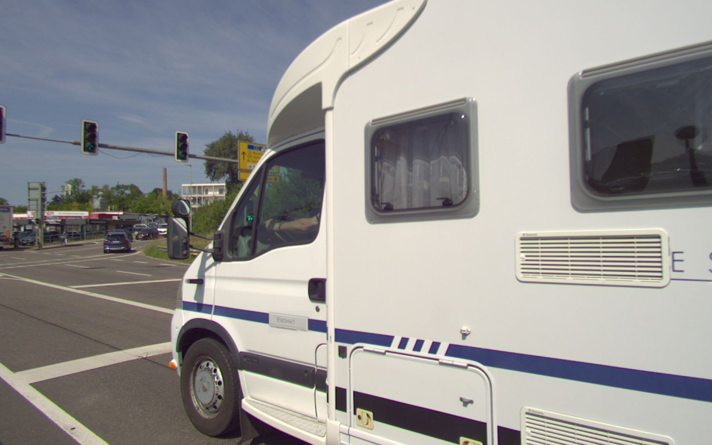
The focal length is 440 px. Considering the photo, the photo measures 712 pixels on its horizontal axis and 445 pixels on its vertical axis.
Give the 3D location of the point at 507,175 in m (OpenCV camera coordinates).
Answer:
(0.59, -0.18, 1.74)

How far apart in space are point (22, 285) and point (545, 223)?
15.4 metres

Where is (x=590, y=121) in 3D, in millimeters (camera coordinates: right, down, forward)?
(817, -342, 1574)

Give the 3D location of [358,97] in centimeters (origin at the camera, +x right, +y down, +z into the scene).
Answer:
(1, -57, 210)

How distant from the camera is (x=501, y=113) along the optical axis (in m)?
1.76

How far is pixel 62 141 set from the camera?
16972 millimetres

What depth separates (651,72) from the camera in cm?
149

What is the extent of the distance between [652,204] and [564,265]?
335 millimetres

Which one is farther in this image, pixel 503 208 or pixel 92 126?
pixel 92 126

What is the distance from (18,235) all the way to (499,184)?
2131 inches

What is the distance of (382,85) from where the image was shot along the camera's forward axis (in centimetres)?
200

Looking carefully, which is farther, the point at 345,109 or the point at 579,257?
the point at 345,109

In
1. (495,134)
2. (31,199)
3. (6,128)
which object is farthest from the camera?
(31,199)

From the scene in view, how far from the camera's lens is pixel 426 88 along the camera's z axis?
1.90 metres

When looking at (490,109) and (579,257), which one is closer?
(579,257)

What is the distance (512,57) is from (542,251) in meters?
0.75

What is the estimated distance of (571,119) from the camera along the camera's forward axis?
1.62 metres

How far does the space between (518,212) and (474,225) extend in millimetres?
169

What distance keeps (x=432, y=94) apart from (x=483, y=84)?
0.21 m

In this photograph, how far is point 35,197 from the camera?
41516 millimetres

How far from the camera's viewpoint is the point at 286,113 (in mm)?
2710

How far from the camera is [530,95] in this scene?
67.9 inches

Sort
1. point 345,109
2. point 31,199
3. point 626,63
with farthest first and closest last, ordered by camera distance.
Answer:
1. point 31,199
2. point 345,109
3. point 626,63
